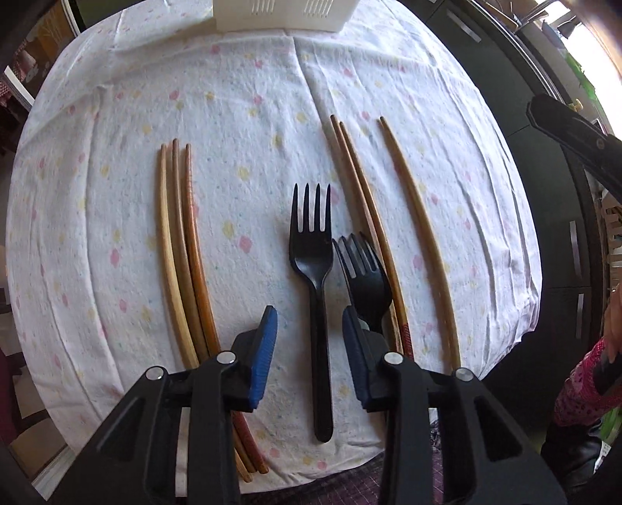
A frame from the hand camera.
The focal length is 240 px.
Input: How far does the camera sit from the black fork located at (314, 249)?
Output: 0.139 m
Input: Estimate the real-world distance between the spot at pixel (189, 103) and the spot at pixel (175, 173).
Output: 0.061 m
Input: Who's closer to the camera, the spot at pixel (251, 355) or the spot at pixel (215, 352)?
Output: The spot at pixel (251, 355)
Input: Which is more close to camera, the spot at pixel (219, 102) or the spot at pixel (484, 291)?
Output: The spot at pixel (219, 102)
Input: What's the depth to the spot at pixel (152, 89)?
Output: 0.124 m
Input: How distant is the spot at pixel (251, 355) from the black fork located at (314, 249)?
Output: 0.076 m
